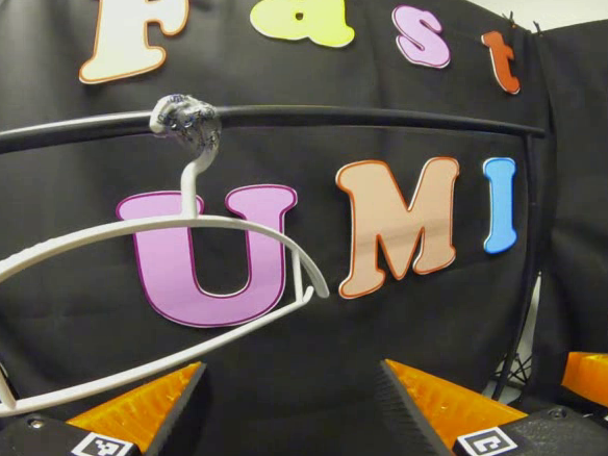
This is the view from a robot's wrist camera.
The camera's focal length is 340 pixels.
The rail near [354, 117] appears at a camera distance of 25 cm.
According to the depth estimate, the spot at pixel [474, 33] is 73 cm from the camera.
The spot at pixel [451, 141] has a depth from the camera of 68 cm.
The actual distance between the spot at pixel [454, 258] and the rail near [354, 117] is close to 59 cm.
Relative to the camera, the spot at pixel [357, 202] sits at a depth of 60 cm.
